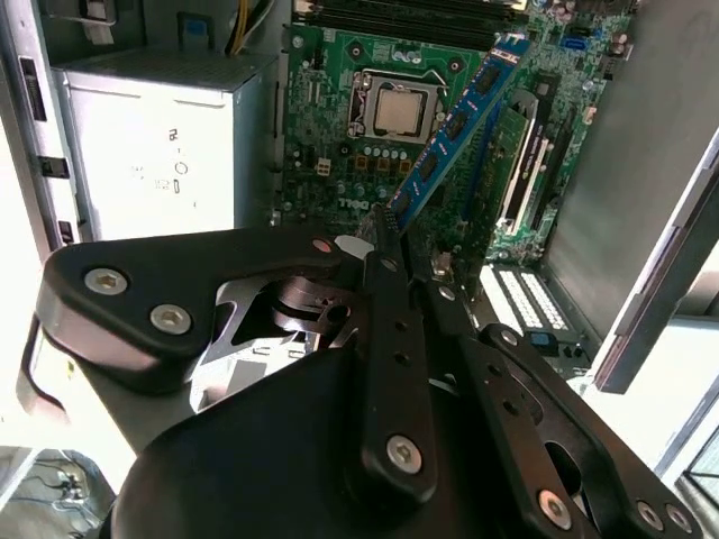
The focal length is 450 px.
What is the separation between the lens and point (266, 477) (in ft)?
0.20

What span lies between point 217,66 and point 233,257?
21.3 centimetres

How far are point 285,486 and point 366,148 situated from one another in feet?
1.05

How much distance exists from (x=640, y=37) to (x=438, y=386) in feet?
1.09

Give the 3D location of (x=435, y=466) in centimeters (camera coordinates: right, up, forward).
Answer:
(1.2, -3.0, 6.6)

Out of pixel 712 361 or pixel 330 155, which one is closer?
pixel 330 155

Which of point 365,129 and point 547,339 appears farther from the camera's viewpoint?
point 365,129

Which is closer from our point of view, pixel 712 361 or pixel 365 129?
pixel 365 129

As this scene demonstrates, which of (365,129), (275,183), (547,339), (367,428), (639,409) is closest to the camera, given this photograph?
(367,428)

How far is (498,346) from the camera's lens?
11.6 centimetres

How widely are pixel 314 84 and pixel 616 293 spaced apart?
10.57 inches

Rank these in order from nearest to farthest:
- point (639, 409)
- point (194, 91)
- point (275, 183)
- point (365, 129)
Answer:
point (194, 91) → point (365, 129) → point (275, 183) → point (639, 409)

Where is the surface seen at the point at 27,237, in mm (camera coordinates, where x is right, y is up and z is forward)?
(-174, 15, 231)

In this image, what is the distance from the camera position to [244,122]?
243 mm

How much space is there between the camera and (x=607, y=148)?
1.096 ft

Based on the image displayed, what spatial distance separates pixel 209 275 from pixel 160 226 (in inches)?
6.90

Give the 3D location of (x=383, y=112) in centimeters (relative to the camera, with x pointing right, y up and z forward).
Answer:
(2.0, 11.9, 34.5)

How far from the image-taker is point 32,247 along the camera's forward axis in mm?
235

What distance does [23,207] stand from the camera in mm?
222

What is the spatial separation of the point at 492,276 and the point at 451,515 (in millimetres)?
353

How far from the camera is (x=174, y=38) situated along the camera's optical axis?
1.082 ft

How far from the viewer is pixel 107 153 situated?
222 millimetres

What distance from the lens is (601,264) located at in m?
0.33
